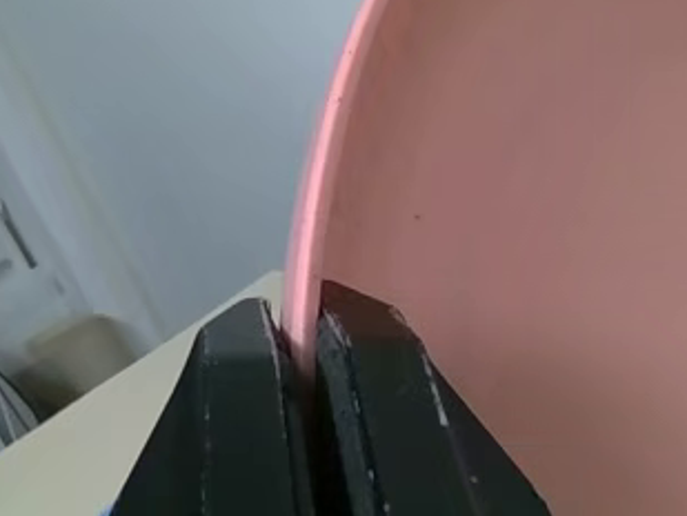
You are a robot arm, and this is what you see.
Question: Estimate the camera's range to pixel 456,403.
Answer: 7.3 cm.

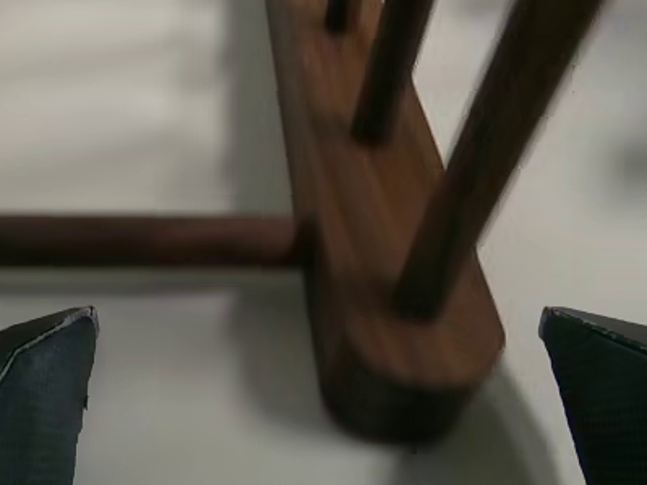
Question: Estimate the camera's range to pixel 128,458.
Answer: 8.9 cm.

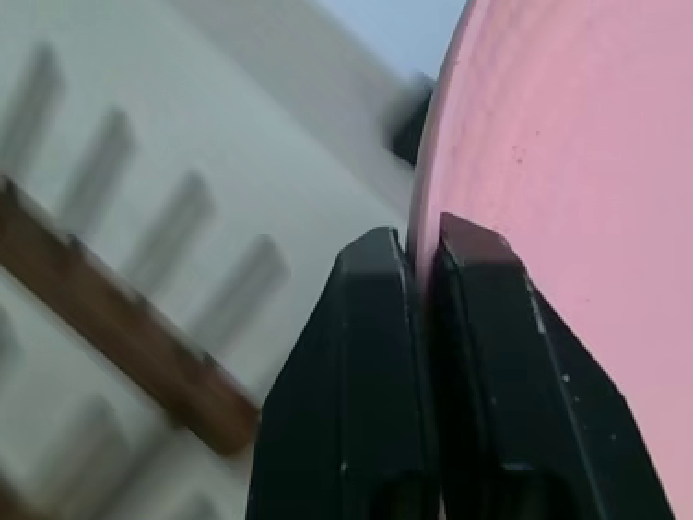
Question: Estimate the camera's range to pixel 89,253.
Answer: 35.7 cm.

